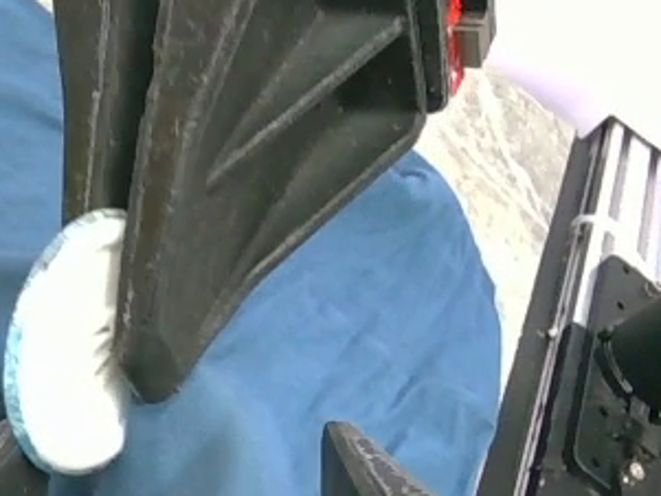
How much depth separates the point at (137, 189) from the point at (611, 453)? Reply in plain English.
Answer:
Roughly 36.3 centimetres.
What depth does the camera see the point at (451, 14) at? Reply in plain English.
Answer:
About 16.4 centimetres.
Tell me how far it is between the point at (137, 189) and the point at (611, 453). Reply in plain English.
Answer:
That's roughly 42.6 centimetres.
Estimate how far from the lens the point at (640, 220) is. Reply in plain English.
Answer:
Roughly 69.4 centimetres from the viewpoint.
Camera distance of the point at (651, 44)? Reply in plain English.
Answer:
Roughly 73.4 centimetres from the viewpoint.
